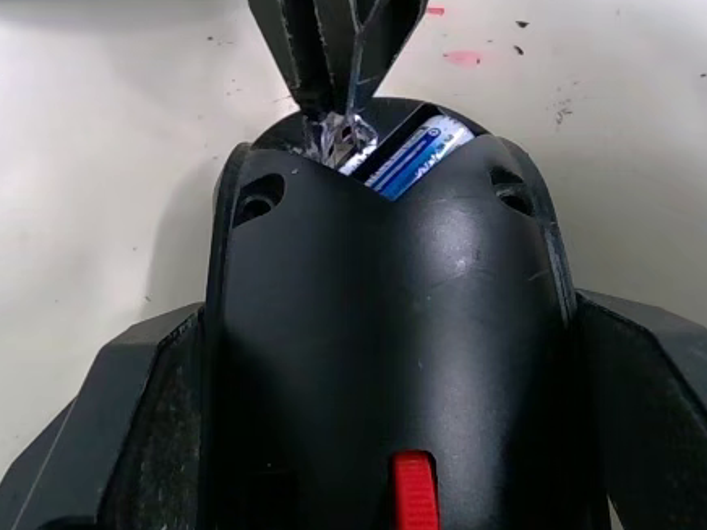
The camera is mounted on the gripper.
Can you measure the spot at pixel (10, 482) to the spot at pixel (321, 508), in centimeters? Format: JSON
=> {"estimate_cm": 3.6}
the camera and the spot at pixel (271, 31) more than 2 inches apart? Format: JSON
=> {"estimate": true}
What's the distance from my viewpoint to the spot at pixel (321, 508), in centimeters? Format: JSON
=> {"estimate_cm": 7.8}
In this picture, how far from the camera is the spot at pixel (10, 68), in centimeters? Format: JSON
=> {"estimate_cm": 15.2}
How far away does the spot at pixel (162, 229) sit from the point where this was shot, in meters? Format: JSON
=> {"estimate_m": 0.128}
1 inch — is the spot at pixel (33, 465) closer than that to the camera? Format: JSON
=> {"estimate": false}
